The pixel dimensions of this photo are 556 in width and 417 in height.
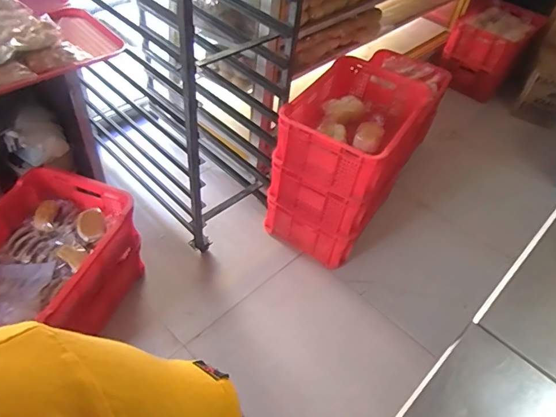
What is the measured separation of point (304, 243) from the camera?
1.625 m

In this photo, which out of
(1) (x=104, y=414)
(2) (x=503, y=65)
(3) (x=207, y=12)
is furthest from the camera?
(2) (x=503, y=65)

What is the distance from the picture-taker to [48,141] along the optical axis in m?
1.358

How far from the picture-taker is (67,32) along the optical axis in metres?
1.227

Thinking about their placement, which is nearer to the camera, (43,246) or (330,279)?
(43,246)

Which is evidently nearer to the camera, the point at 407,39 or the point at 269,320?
the point at 269,320

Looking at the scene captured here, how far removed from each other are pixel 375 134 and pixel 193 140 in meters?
0.631

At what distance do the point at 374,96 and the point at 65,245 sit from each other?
4.138 feet

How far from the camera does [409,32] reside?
97.72 inches

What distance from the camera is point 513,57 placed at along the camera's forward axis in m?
2.400

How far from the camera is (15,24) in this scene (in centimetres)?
105.1

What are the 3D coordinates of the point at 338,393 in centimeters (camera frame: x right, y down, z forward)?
(17.8, 54.7, 129.7)

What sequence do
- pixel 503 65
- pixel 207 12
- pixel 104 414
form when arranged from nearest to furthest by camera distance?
1. pixel 104 414
2. pixel 207 12
3. pixel 503 65

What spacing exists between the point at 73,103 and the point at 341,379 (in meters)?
1.184

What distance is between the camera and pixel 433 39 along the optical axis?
262.0 centimetres

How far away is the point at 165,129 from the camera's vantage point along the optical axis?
2.151 m

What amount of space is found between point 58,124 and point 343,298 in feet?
3.688

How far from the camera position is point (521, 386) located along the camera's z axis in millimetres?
655

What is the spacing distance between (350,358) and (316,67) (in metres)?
1.187

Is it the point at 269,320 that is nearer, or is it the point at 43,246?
the point at 43,246

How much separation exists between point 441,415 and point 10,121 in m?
1.297

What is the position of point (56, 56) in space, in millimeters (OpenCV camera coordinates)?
(-551, -376, 1051)

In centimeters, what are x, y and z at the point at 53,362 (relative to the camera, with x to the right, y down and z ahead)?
(-8.9, 6.1, 16.7)
